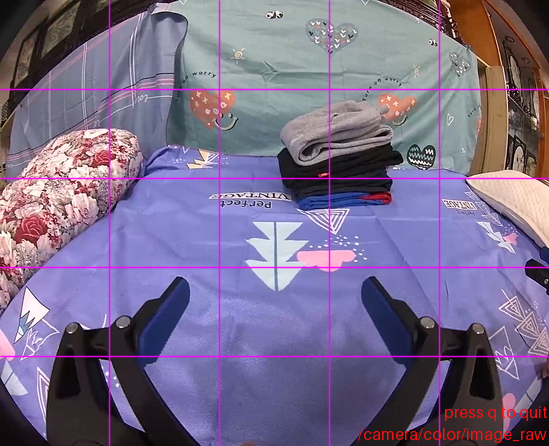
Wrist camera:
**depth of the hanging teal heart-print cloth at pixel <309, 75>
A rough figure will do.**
503 mm

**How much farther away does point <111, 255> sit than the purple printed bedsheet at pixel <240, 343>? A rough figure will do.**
97 mm

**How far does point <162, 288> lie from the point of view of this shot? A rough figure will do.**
233 mm

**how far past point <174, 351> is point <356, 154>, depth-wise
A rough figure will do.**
213 mm

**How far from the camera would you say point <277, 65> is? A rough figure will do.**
487 mm

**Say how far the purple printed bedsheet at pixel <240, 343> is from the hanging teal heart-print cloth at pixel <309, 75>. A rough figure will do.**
635 mm

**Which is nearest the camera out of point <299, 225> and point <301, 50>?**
Point <299, 225>

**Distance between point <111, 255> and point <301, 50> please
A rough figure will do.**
678 mm

